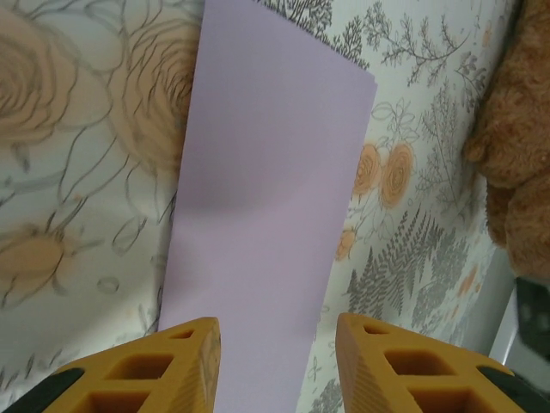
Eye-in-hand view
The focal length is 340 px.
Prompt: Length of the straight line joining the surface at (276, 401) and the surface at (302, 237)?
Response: 9.2 cm.

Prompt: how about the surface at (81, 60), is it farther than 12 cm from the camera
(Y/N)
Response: N.

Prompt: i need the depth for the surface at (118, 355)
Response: 7.0 cm.

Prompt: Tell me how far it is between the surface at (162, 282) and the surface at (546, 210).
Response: 27.4 cm.

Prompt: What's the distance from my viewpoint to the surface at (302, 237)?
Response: 14.9 cm.

